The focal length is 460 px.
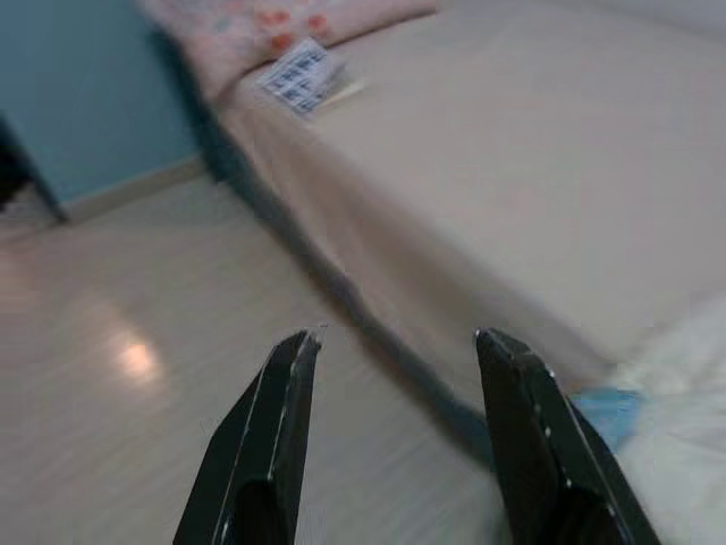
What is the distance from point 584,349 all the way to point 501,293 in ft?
0.310

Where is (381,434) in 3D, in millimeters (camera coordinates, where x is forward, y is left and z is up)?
(825, -24, -284)

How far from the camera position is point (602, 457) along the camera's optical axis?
0.233ft

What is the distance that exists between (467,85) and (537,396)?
80.5cm

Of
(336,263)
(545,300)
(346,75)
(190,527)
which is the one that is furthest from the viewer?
(346,75)

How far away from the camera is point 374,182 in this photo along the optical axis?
0.640 m

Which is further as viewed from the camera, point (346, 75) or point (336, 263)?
point (346, 75)

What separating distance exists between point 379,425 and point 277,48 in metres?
0.762

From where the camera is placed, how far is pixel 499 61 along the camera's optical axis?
84.3 cm

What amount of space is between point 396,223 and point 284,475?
0.520 metres

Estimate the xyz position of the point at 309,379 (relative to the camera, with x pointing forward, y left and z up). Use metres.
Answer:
(0.098, 0.012, -0.022)

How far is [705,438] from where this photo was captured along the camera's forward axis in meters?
0.349

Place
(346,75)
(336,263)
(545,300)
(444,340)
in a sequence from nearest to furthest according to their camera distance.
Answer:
(545,300) < (444,340) < (336,263) < (346,75)

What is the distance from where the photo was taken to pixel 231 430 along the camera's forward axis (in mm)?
77

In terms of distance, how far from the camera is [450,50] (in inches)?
34.98

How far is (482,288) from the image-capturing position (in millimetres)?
487

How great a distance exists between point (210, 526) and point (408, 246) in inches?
19.83

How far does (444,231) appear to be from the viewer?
535 mm

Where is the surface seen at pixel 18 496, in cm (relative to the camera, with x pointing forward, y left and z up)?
(81.2, 61.2, -38.9)

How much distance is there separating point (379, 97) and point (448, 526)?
0.724m

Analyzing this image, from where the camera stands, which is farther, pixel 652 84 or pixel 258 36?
pixel 258 36

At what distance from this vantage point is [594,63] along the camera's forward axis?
83.0 centimetres

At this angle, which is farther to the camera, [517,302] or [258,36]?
[258,36]
